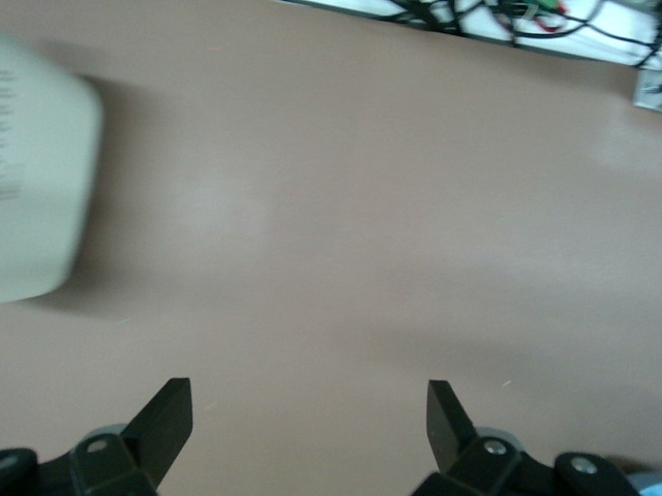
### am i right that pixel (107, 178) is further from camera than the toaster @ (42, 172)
yes

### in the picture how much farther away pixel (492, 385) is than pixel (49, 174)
7.2cm

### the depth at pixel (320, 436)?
45.5cm

